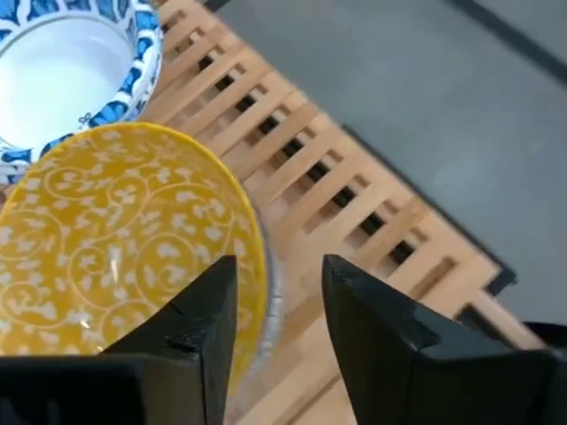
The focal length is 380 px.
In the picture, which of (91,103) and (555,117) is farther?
(555,117)

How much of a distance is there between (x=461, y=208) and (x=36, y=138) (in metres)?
1.194

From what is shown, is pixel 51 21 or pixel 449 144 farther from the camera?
pixel 449 144

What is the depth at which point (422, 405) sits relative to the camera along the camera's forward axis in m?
0.062

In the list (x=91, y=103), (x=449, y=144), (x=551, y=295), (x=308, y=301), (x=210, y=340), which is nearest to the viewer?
(x=210, y=340)

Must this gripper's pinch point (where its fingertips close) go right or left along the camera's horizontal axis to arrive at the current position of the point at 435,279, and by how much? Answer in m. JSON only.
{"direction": "right", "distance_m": 0.099}

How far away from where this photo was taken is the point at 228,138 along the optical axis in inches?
11.76

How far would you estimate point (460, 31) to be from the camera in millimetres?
1411

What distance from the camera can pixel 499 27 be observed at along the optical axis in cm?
140.7

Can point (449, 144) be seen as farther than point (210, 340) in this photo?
Yes

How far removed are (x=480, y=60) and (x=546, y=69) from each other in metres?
0.207

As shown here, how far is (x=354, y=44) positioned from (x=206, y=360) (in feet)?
5.000

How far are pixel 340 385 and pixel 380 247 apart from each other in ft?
0.306

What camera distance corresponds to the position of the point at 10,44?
1.002ft

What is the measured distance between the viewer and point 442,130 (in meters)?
1.307

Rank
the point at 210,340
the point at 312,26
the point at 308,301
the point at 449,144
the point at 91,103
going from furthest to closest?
the point at 312,26
the point at 449,144
the point at 91,103
the point at 308,301
the point at 210,340

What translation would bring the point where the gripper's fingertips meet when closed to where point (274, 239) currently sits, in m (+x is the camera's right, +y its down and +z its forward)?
(-0.008, 0.001, 0.167)

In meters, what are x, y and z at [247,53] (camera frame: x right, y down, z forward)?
(-0.030, -0.132, 0.318)

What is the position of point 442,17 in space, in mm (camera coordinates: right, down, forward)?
(570, -706, 1432)

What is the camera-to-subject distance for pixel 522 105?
1.318m

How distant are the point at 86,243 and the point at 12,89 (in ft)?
0.659

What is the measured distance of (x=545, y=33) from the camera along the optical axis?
1.389 m

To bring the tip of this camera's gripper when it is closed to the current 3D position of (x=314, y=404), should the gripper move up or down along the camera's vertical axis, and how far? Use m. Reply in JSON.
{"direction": "down", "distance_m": 0.104}

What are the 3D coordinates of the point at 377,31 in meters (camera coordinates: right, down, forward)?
(0.339, -0.661, 1.431)

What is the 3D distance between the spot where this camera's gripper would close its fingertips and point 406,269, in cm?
17.3

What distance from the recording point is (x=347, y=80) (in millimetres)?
1380

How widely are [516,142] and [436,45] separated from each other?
434 millimetres
